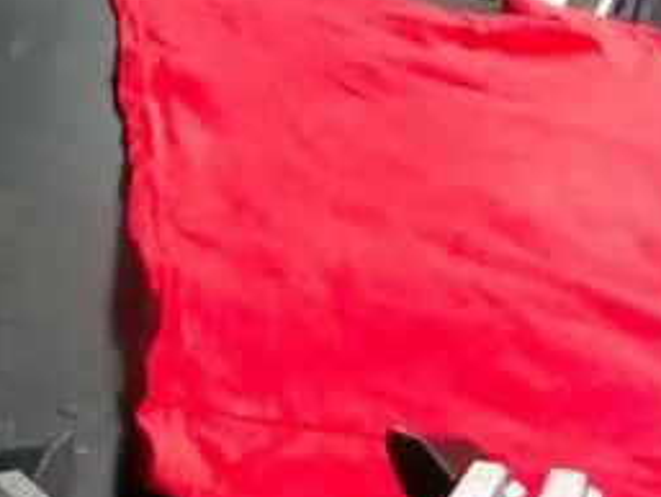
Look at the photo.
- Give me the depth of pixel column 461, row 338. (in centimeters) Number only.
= 33.5
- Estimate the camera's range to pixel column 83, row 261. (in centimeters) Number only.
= 30.0
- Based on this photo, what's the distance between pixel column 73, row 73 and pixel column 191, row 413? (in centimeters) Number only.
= 21.7
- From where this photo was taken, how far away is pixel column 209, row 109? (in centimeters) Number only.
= 40.6
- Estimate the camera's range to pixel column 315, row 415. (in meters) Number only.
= 0.273
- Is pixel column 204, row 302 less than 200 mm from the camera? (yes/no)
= no
